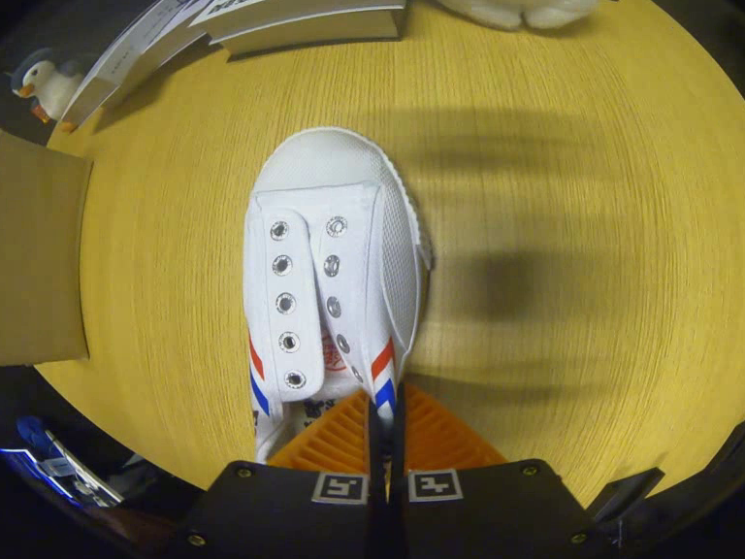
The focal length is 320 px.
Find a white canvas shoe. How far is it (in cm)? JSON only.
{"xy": [337, 250], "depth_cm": 12.6}
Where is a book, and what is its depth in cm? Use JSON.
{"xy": [294, 32], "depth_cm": 17.1}
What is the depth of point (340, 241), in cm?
12.5
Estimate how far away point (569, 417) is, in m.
0.15
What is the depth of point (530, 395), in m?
0.15
